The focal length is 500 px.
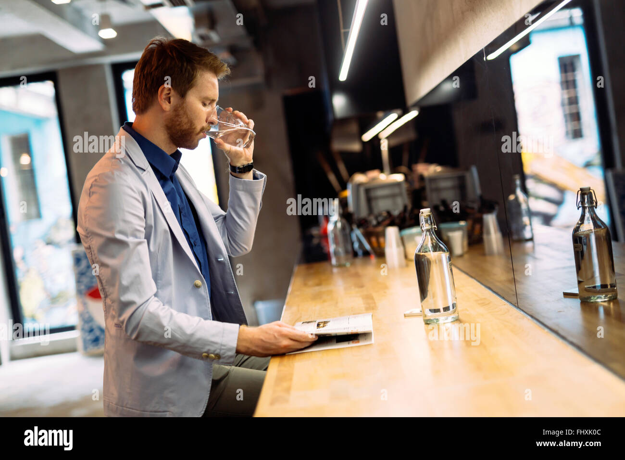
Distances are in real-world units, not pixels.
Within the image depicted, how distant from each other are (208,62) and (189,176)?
42 centimetres

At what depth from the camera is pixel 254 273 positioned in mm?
5680

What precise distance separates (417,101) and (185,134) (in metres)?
1.47

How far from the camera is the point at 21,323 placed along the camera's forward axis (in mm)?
5191

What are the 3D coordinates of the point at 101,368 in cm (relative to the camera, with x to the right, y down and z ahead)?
(-185, 122, 438)

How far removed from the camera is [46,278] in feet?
16.9

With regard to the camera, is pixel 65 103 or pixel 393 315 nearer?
pixel 393 315

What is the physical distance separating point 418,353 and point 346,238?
1640 millimetres

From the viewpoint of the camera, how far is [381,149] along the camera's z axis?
213 inches

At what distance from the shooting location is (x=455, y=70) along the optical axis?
1.76 meters

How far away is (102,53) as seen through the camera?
4965 millimetres

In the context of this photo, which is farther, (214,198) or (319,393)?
(214,198)

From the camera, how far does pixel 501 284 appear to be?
151cm

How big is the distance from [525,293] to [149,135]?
3.77 ft

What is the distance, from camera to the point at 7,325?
513 centimetres

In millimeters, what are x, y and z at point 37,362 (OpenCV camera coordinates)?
(-2673, 1286, 4844)

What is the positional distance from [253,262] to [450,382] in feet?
15.9

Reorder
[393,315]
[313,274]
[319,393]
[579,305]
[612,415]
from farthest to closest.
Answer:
[313,274]
[393,315]
[579,305]
[319,393]
[612,415]

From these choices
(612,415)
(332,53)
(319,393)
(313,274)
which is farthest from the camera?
(332,53)

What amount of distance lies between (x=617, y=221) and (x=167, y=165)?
117 centimetres

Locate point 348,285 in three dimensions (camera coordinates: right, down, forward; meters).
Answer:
(0.15, 0.23, 2.03)

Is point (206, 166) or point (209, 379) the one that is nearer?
point (209, 379)

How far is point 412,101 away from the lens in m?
2.72
